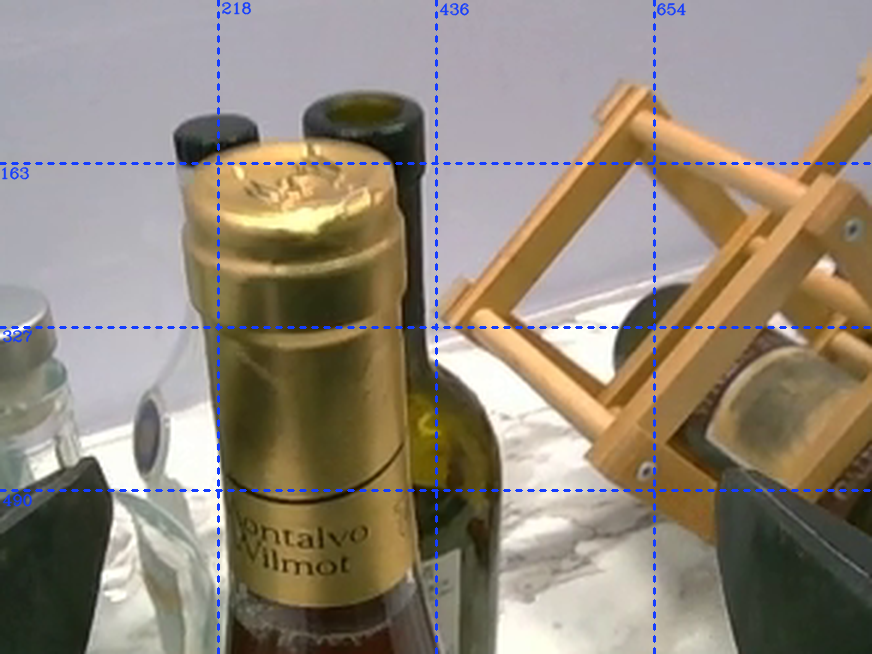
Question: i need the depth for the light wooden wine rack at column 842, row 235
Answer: 33.7 centimetres.

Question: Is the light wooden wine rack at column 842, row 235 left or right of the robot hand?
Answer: Right.

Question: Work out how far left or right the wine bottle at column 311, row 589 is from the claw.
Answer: Left: 1.5 centimetres.

